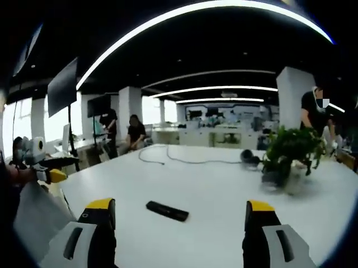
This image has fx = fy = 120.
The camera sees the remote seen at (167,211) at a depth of 33.2 centimetres.
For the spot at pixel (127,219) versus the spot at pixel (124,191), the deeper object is the spot at pixel (124,191).
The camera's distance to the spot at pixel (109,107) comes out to 163.8 centimetres.
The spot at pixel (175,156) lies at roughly 94.2 centimetres from the camera.
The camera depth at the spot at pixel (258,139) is 233.3 centimetres.
